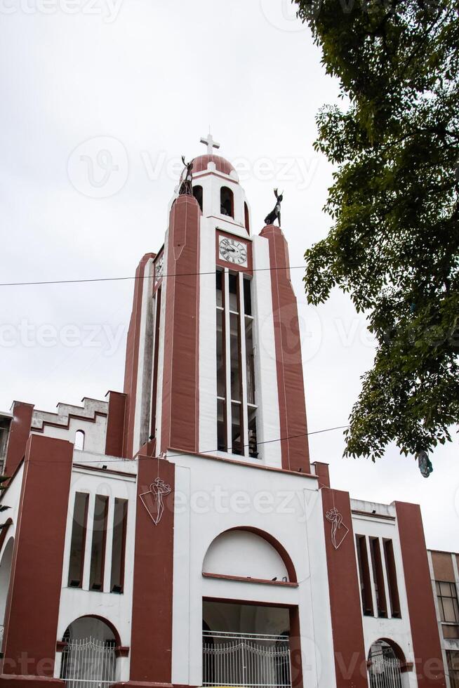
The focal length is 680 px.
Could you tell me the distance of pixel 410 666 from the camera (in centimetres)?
2070

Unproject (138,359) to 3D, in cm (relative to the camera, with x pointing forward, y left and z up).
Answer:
(2605, 347, -60)

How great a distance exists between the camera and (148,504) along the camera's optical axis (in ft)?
62.2

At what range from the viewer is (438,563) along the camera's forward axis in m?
26.2

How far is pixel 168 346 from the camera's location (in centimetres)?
2272

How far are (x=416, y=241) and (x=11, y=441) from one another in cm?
1727

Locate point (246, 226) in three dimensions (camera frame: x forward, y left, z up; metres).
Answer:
(28.84, -0.73, 4.97)

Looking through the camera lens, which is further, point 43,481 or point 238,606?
point 238,606

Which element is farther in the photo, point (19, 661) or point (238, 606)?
point (238, 606)

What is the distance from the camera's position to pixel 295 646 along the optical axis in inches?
762

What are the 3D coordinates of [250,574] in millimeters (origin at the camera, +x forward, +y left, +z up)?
(20203, -613, -6827)

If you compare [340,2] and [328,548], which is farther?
[328,548]

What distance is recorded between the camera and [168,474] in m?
19.7

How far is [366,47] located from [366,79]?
511 mm

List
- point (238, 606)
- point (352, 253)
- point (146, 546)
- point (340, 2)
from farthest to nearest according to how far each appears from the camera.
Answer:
point (238, 606)
point (146, 546)
point (352, 253)
point (340, 2)

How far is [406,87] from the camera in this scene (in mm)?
11805

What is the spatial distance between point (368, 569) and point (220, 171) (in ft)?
57.0

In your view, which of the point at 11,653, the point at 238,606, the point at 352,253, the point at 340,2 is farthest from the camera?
the point at 238,606

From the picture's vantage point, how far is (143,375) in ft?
83.9

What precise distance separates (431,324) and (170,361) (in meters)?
12.2

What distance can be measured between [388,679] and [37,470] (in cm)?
1222

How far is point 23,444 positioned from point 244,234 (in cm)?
1157

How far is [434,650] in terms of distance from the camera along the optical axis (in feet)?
70.1
